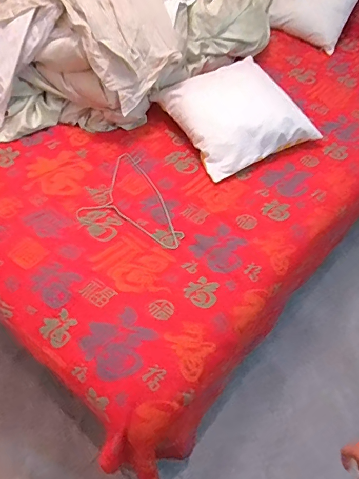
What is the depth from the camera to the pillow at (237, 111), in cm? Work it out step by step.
Edges: (153, 99), (322, 137)
Physical span across the view ≈ 56.4 cm
Apparent span = √((322 - 153)² + (137 - 99)²) = 173 px
Focal length ≈ 410 px
Distance from the camera = focal length · physical span / apparent span = 410 · 56.4 / 173 = 133.7 cm
